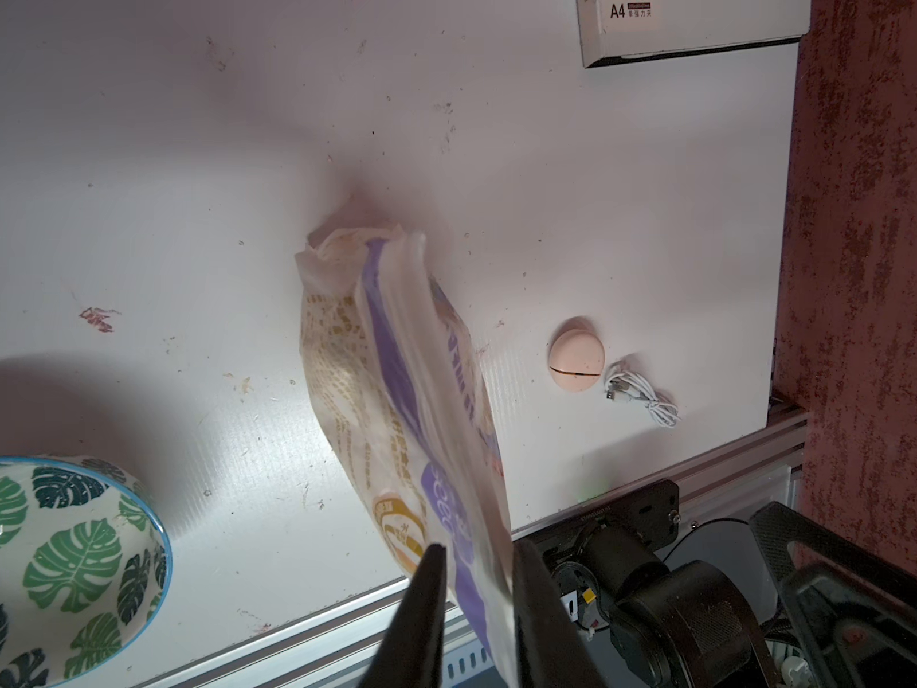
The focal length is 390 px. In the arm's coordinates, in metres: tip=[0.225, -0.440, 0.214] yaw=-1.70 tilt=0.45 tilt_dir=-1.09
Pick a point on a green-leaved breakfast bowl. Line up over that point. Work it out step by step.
Green-leaved breakfast bowl: at (50, 538)
Spot straight below the gripper: (378, 357)
Gap right in the image ≈ -0.191 m
Gap up in the image ≈ -0.080 m
Image right, in the arm's axes = (cos(yaw), sin(yaw)) = (cos(-1.70), sin(-1.70)) = (-0.129, -0.992)
Image up, in the arm's axes = (-sin(yaw), cos(yaw)) = (0.992, -0.129)
Move = gap right × image right + gap up × image up = -0.191 × (-0.129, -0.992) + (-0.080) × (0.992, -0.129) = (-0.055, 0.200) m
Target = tip + move = (0.225, -0.440) + (-0.055, 0.200) = (0.170, -0.240) m
Distance to move = √((-0.055)² + 0.200²) = 0.207 m
Already lined up (within 0.02 m)? 0.207 ≥ 0.02, so no
